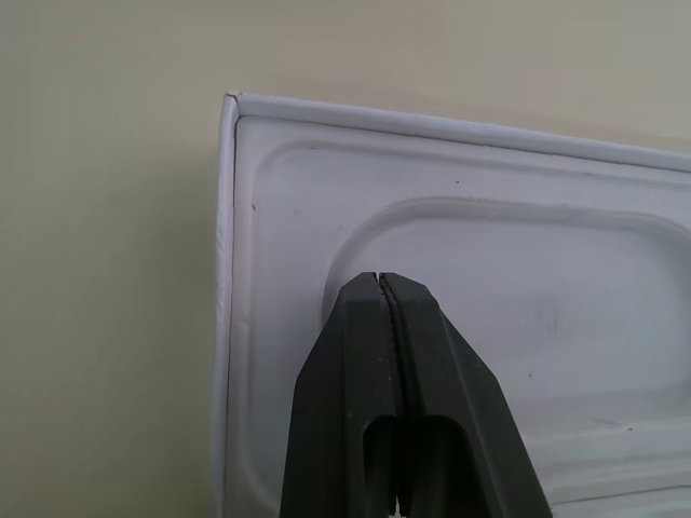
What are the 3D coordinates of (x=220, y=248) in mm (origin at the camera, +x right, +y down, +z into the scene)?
(-25, -2, 90)

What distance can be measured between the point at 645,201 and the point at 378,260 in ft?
0.277

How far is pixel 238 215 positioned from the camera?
96mm

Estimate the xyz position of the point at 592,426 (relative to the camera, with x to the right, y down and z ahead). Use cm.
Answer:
(6.3, 4.2, 10.5)

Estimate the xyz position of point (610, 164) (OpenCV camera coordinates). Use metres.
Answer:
(0.081, -0.028, 0.125)

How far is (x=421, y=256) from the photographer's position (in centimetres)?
10.8

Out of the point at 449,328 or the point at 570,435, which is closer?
the point at 449,328

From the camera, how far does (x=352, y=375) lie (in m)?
0.063

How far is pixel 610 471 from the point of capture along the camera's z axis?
102mm

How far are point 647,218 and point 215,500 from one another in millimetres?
136

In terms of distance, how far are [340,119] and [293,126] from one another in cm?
1.2

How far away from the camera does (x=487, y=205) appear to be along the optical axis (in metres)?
0.112

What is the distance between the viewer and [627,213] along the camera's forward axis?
4.86 inches

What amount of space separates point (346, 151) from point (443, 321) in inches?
2.16

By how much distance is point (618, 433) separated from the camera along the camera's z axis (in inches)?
4.17

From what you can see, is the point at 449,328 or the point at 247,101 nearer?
the point at 449,328

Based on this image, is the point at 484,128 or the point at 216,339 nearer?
the point at 216,339

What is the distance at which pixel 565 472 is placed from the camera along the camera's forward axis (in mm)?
100

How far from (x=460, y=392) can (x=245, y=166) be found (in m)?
0.067

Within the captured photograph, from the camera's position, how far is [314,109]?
10.4 cm
